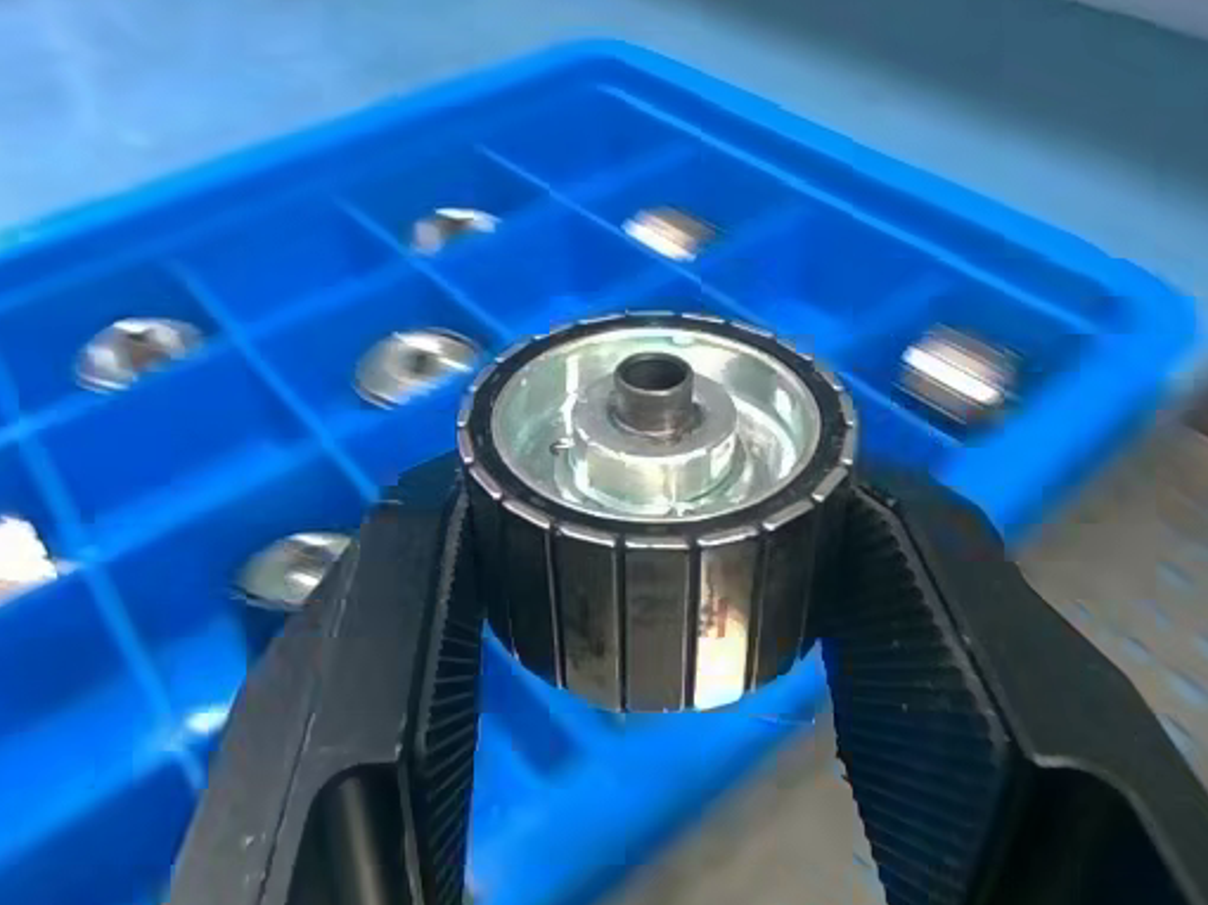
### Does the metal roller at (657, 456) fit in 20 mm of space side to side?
No

